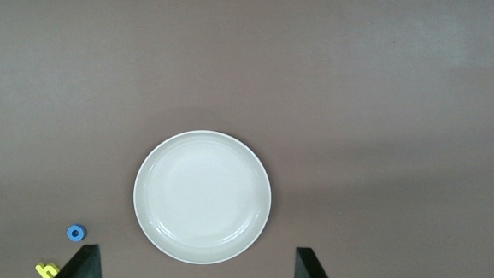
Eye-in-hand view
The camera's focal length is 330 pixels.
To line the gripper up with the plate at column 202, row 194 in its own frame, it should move 1.7 centimetres left and 6.9 centimetres down.
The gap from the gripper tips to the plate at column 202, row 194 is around 33.5 centimetres.
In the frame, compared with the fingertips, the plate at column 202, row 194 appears higher.
